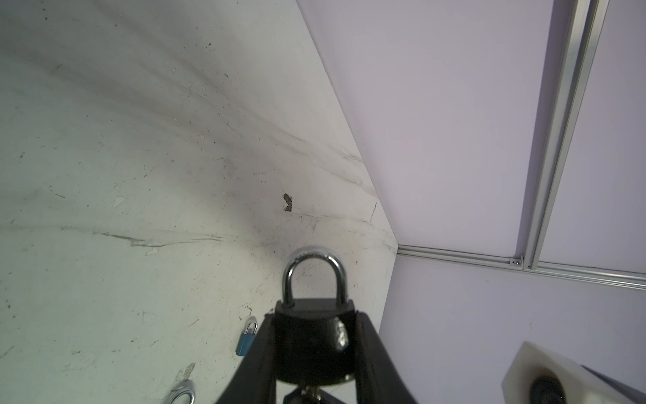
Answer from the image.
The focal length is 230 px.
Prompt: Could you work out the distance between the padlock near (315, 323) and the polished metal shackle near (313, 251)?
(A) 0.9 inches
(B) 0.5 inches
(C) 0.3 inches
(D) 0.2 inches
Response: A

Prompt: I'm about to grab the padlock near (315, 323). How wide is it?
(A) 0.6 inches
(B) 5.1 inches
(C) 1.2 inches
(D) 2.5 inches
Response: C

